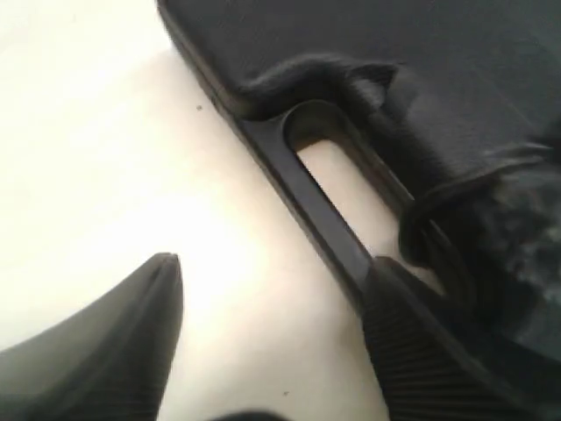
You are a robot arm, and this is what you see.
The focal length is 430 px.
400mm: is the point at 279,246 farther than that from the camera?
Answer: No
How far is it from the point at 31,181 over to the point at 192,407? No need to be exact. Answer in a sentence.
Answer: The point at 31,181 and the point at 192,407 are 136mm apart.
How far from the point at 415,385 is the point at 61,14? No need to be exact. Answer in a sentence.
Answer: The segment joining the point at 61,14 and the point at 415,385 has a length of 275mm.
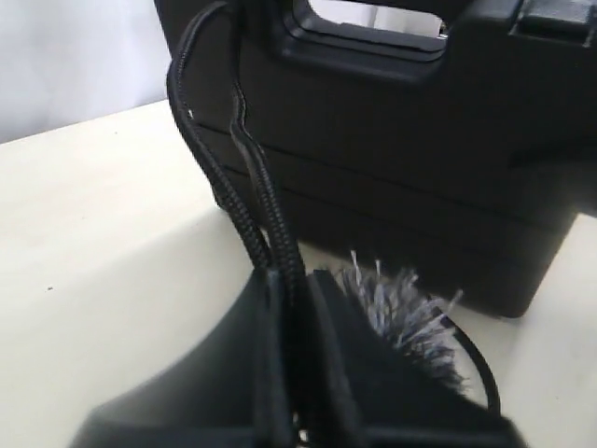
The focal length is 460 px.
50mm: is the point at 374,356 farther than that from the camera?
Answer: Yes
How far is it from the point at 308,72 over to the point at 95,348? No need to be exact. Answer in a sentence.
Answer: The point at 308,72 and the point at 95,348 are 217mm apart.
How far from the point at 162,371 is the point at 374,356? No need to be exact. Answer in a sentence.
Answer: The segment joining the point at 374,356 and the point at 162,371 has a length of 238mm.
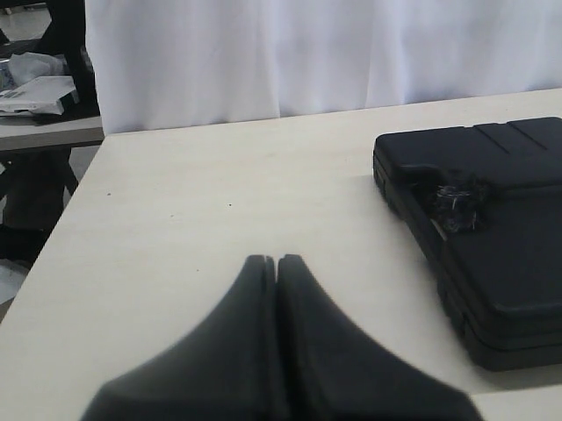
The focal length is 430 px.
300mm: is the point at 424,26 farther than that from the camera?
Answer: Yes
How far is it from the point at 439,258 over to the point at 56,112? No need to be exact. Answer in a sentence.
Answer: The point at 439,258 and the point at 56,112 are 655mm apart.
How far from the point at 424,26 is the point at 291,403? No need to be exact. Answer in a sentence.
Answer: The segment joining the point at 291,403 and the point at 424,26 has a length of 671mm.
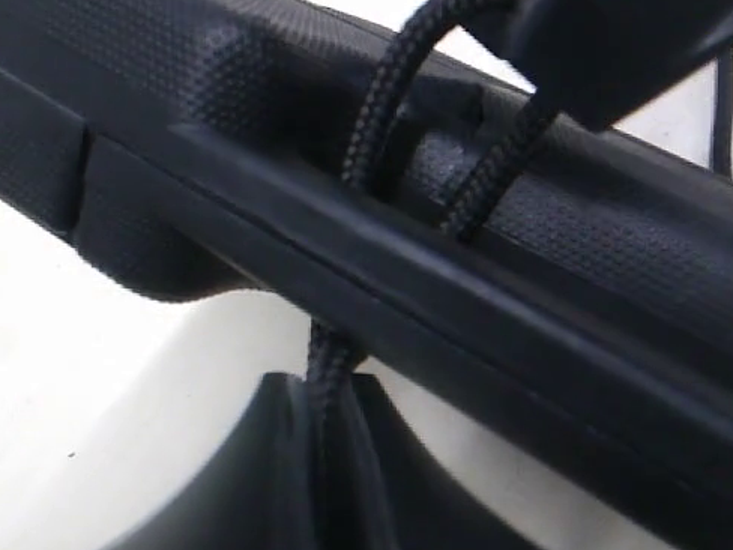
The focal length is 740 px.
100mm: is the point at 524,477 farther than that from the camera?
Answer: Yes
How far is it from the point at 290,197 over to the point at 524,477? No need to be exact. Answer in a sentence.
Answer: The point at 290,197 and the point at 524,477 are 218mm apart.
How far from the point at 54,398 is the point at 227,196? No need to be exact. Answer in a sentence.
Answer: The segment joining the point at 227,196 and the point at 54,398 has a length of 267mm.
